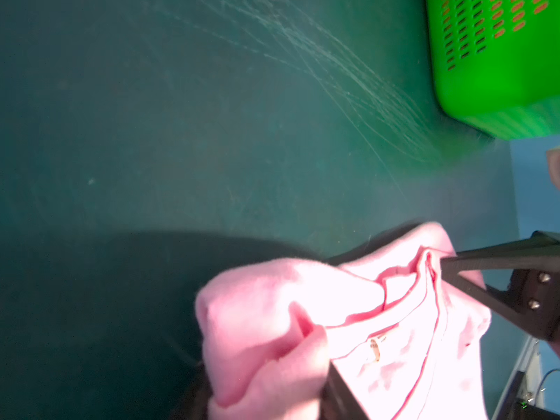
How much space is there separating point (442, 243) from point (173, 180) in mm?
227

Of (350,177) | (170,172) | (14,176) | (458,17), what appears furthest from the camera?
(458,17)

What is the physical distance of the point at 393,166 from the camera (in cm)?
18.8

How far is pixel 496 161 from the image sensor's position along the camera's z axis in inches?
15.64

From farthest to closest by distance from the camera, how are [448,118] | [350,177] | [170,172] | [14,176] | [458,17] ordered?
[448,118]
[458,17]
[350,177]
[170,172]
[14,176]

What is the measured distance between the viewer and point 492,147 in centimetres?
38.1

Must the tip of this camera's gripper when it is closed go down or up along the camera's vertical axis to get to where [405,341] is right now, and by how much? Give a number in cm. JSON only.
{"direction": "down", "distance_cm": 3.1}

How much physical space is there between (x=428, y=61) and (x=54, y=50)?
0.297 m

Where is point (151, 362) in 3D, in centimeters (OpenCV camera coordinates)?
(-4.4, 4.9, 7.7)

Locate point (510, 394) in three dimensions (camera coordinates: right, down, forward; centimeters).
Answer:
(35.1, 26.3, 35.9)

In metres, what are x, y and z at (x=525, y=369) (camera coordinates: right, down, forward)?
(0.445, 0.271, 0.430)

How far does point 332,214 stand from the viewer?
14.0 cm

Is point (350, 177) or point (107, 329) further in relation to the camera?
point (350, 177)

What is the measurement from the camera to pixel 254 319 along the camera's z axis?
0.248ft

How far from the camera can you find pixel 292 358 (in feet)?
0.224

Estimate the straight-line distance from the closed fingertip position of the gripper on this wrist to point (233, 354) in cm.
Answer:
2.9

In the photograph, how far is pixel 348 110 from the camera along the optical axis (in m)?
0.156

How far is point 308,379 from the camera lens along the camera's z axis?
0.066 m

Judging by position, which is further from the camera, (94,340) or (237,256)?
(237,256)

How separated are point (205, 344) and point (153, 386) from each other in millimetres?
28

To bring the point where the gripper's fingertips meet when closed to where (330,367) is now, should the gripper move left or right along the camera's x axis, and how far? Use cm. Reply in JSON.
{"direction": "right", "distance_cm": 2.1}

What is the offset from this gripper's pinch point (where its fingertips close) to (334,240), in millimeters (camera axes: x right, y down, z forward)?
(36, -38, 47)

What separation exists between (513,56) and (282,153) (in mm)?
223

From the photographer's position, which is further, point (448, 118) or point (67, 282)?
point (448, 118)

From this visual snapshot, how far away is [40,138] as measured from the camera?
0.215ft

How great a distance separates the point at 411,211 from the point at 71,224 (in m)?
0.219

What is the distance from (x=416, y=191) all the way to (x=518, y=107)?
0.379ft
